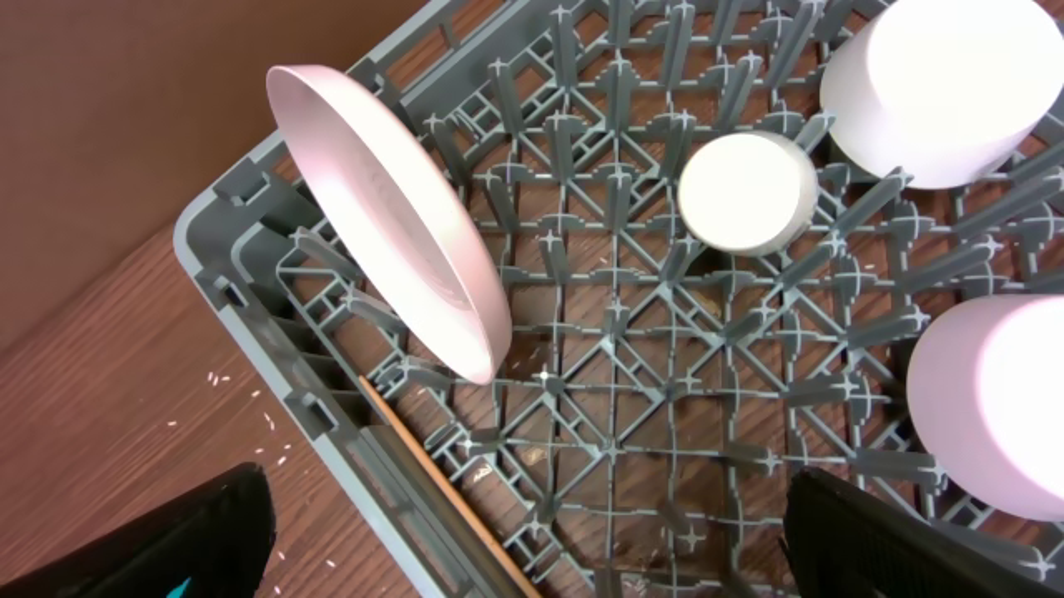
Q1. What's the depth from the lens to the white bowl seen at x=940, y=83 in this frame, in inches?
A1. It's roughly 11.3 in from the lens.

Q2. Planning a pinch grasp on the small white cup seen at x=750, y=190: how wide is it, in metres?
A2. About 0.070 m across.

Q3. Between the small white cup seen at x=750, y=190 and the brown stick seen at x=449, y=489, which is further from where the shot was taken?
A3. My answer is the brown stick.

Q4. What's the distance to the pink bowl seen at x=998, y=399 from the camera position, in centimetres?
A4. 25.2 cm, roughly.

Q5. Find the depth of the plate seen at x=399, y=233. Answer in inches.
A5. It's roughly 12.5 in from the lens.

